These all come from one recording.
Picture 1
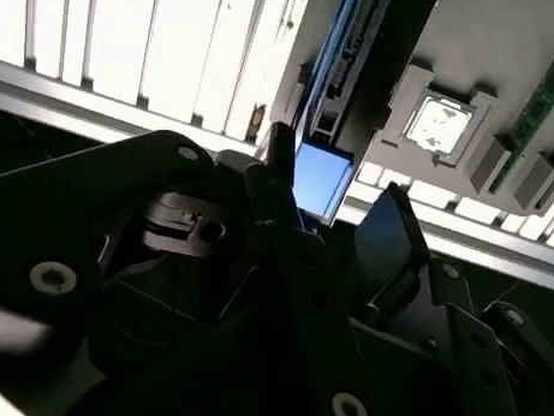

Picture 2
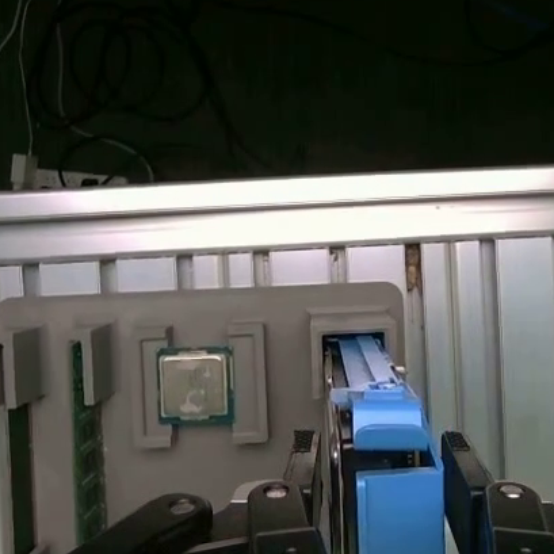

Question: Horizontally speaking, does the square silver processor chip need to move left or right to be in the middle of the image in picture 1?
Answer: left

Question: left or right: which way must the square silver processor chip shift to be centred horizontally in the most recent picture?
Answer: right

